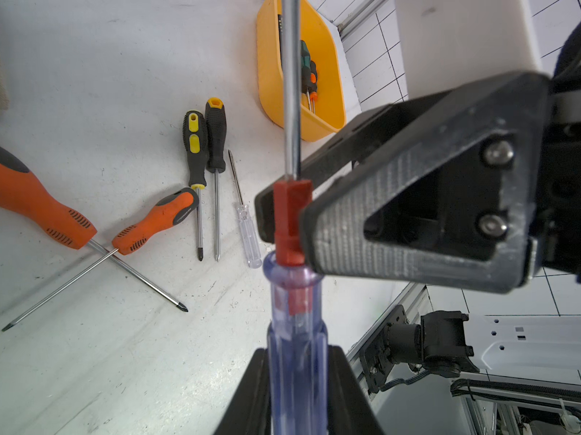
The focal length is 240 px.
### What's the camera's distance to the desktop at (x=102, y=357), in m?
0.186 m

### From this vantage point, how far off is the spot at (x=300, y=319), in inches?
2.5 in

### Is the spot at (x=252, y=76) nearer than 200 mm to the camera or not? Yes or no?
no

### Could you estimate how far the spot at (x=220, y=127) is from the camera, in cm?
28.7 cm

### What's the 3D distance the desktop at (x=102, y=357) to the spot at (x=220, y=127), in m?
0.232 m

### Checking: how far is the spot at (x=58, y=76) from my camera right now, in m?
0.208 m

